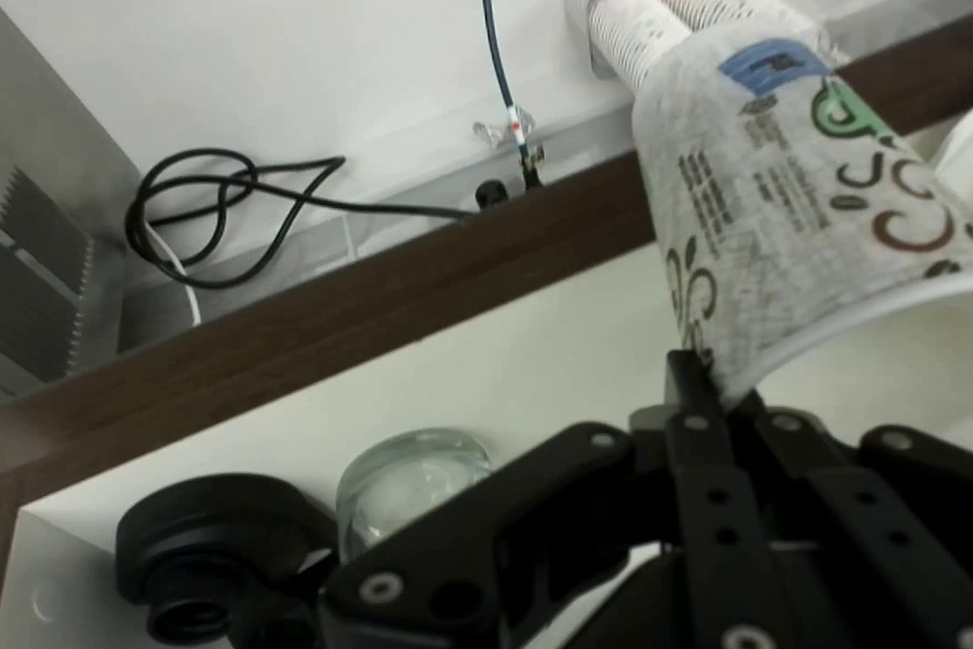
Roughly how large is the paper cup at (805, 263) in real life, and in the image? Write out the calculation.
Physical span ~ 13.2 cm
Edge pixels: (635, 104), (968, 415)
Span in the image = sqrt((968 - 635)**2 + (415 - 104)**2) = 456 px
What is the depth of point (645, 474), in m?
0.121
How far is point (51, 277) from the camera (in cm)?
56.1
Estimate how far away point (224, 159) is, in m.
0.837
